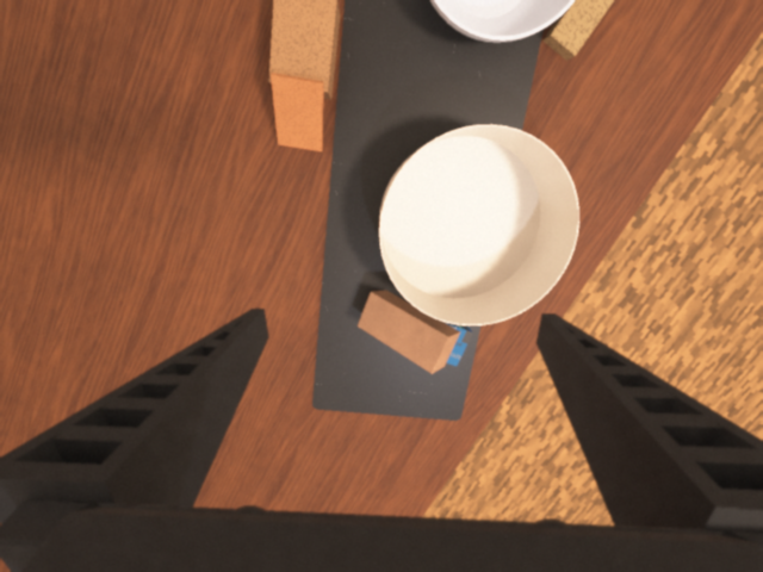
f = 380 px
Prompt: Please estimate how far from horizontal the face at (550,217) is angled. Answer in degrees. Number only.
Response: 87

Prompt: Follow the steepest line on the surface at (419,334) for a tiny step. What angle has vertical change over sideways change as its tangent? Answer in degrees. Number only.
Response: 36

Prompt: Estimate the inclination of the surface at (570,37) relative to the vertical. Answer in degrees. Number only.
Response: 90

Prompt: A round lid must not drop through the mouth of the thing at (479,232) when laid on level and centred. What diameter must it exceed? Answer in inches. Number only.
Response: 8.4

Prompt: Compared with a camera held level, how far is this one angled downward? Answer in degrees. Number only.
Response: 73

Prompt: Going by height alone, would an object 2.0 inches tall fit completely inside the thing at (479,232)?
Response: Yes.

